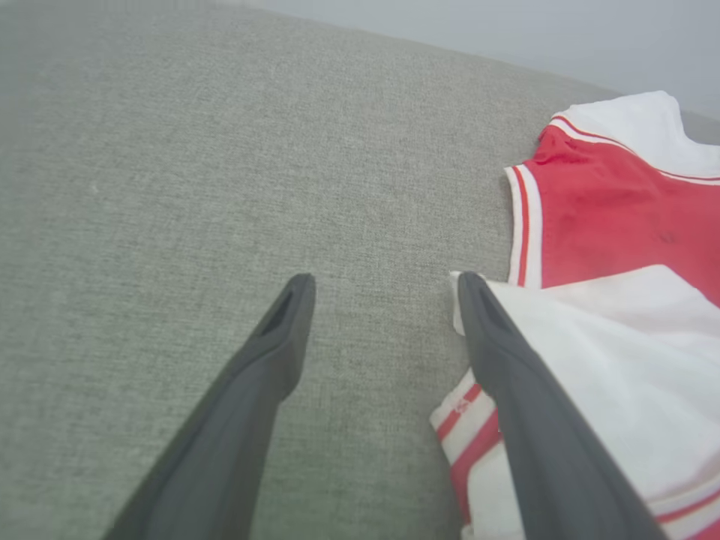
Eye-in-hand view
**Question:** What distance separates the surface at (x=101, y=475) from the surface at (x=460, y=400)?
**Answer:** Approximately 11.6 centimeters

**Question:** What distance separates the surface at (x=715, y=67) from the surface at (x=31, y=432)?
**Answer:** Approximately 77.4 centimeters

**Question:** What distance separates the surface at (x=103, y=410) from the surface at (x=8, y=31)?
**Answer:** Approximately 30.3 centimeters

